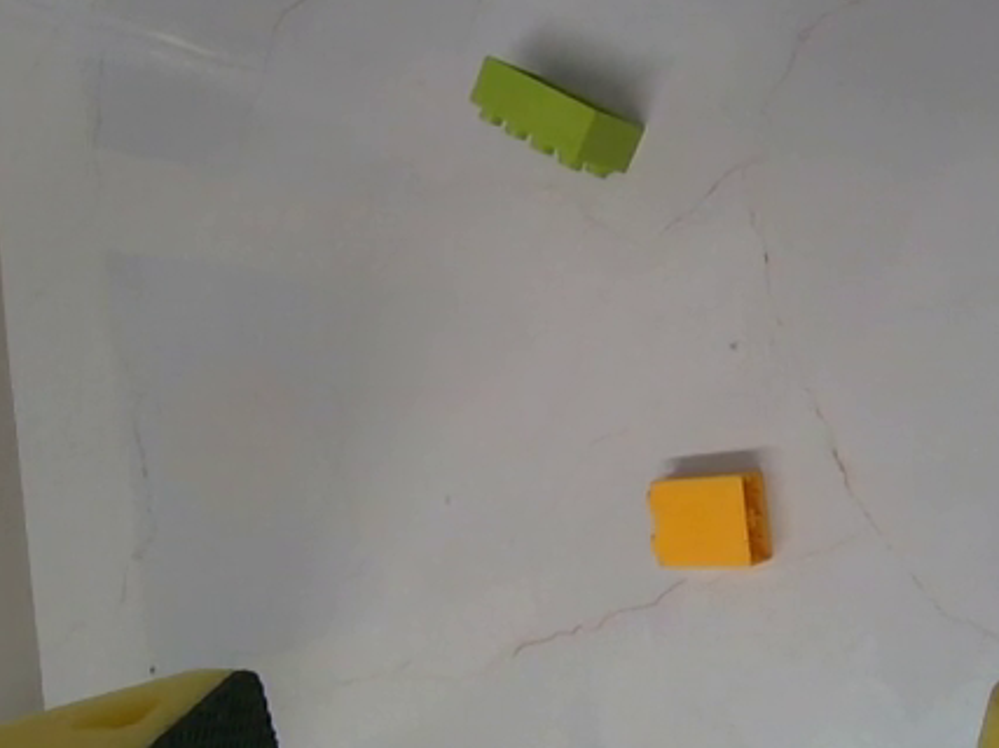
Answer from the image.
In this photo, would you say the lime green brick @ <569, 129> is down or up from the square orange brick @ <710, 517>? Up
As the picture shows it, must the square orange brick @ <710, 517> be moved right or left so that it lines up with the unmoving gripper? Left
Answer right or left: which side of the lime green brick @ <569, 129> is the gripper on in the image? Right
